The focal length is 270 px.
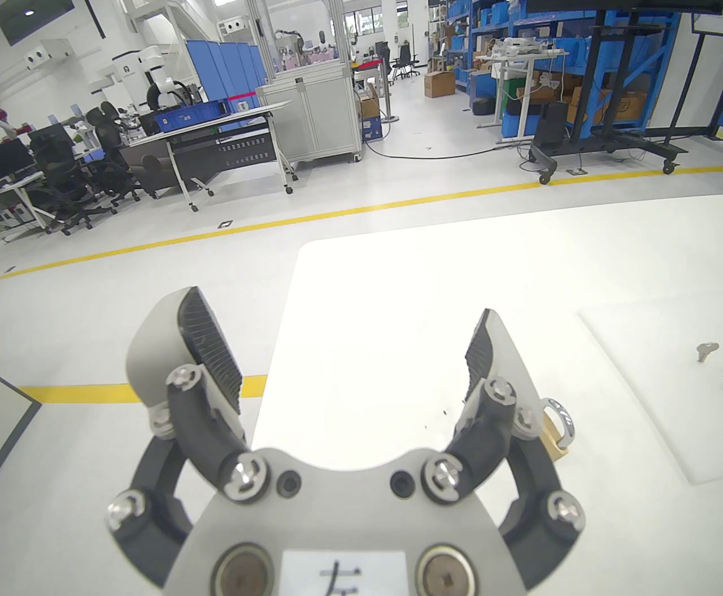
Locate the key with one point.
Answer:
(705, 353)

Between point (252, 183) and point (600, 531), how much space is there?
346.2cm

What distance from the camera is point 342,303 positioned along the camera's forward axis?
1.353 feet

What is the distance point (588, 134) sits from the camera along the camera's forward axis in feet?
6.92

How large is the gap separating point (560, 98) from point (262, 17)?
3.00 metres

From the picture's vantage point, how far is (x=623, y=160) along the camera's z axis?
1952mm

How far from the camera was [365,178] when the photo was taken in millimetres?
2636

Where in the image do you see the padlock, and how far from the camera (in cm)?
(555, 430), 22.2 cm

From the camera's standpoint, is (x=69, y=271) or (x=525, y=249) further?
(x=69, y=271)

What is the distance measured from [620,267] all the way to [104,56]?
5.17 m

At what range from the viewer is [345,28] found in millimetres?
2397

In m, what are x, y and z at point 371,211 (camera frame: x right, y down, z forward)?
(0.163, -0.675, 2.100)

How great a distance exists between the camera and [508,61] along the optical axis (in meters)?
2.31

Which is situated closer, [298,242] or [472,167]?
[298,242]

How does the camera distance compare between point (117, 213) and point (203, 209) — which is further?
point (117, 213)

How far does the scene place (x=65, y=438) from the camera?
41.93 inches

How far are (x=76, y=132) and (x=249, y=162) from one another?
8.550ft

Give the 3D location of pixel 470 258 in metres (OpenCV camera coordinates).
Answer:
(0.191, -0.064, 0.429)

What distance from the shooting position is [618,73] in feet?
5.49
